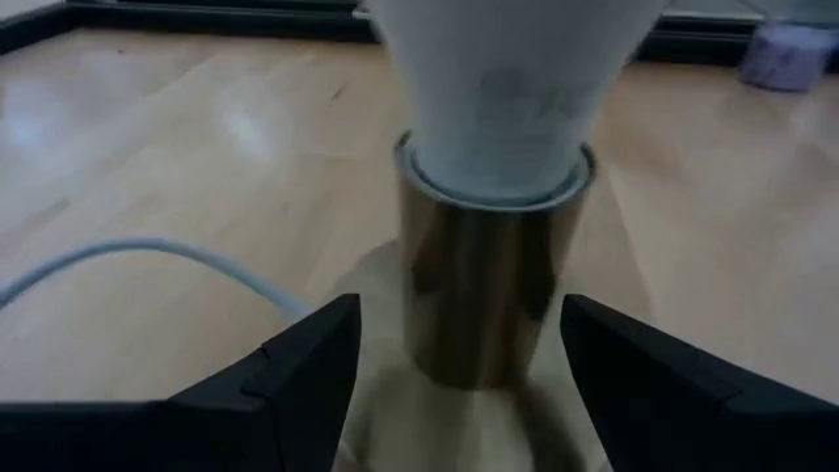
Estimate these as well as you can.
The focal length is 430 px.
**Question:** If the end effector wanted to touch the bulb at pixel <500, 144>, how should it shift along each of its own axes? (Unit: m)
**Answer:** right by 0.004 m, up by 0.045 m and back by 0.020 m

